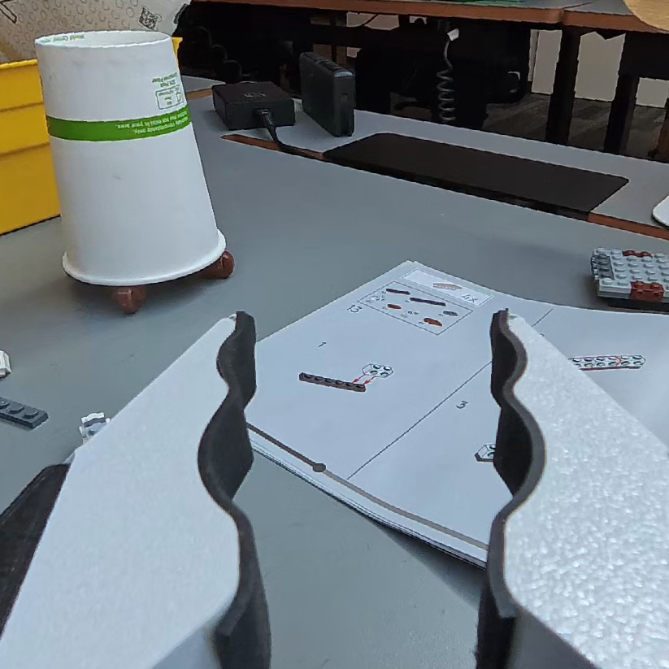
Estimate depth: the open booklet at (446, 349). That's 0.316 m.
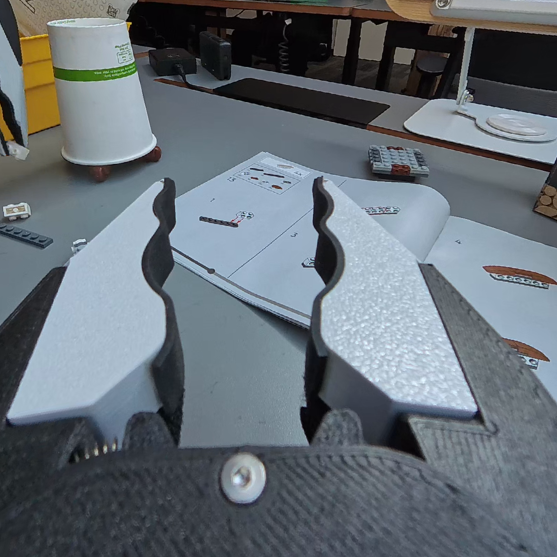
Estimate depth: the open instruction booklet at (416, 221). That's 0.280 m.
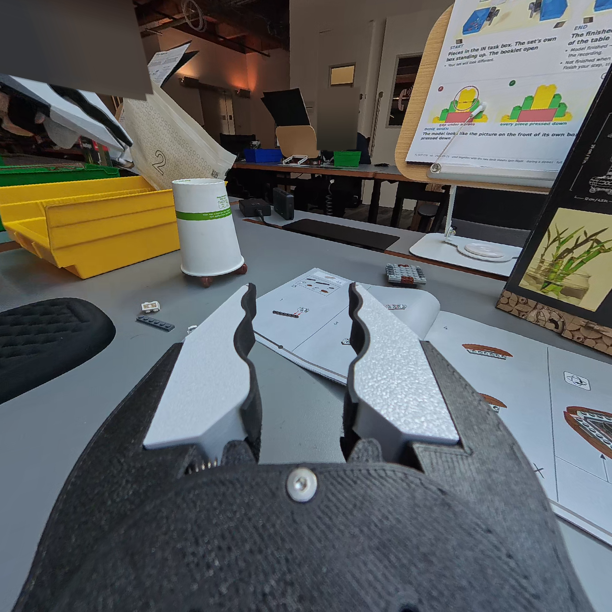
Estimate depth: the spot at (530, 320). That's 0.289 m.
